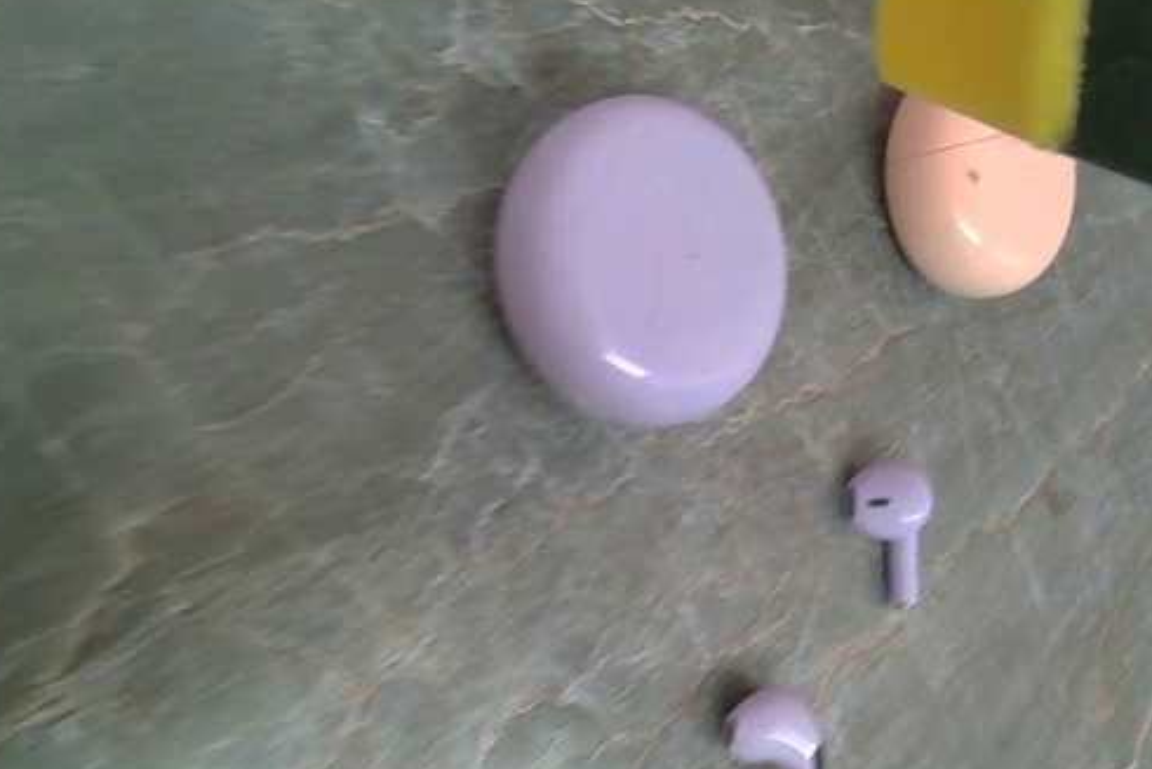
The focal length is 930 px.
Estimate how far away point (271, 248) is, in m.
0.121
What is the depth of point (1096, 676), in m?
0.251
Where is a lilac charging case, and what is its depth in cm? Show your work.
Location: (640, 243)
Edges: (641, 97), (641, 424)
Apparent size = 424 - 97 = 327 px
Actual size ~ 4.8 cm
Distance = focal length * actual size / apparent size = 930 * 4.8 / 327 = 13.7 cm
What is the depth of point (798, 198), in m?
0.177
